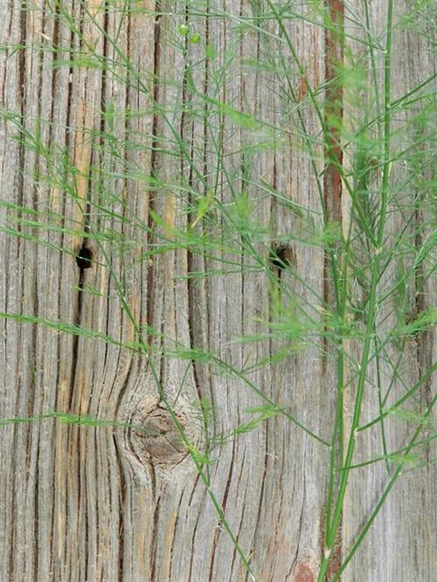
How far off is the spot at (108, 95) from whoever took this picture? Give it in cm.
55.6 centimetres
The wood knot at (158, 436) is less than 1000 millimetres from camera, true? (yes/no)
Yes
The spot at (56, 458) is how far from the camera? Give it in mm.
548 millimetres
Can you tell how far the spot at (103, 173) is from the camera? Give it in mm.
549 millimetres
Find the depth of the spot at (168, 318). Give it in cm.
55.1 centimetres
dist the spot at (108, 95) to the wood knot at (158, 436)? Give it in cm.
14.2 centimetres
